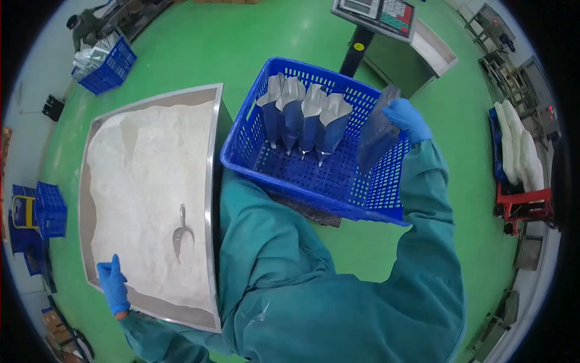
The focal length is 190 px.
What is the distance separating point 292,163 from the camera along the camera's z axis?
0.864m

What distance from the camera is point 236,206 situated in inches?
18.38

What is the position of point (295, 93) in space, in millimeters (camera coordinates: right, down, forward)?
(52, -367, 675)

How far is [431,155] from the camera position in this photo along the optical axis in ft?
0.909

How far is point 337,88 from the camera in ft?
1.961

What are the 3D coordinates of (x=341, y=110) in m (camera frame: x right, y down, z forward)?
(0.240, -0.304, 0.687)

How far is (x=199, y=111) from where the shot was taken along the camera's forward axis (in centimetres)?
63.1

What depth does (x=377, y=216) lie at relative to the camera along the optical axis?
1.534 feet

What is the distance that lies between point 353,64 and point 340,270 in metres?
1.145

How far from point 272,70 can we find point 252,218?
50.3cm

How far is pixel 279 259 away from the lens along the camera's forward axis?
44.6 centimetres

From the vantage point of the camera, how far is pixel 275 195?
2.720 ft

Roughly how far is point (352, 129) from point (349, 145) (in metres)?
0.082

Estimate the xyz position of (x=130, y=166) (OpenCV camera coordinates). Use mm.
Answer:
(-691, -86, 632)

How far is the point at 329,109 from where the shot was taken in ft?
2.225
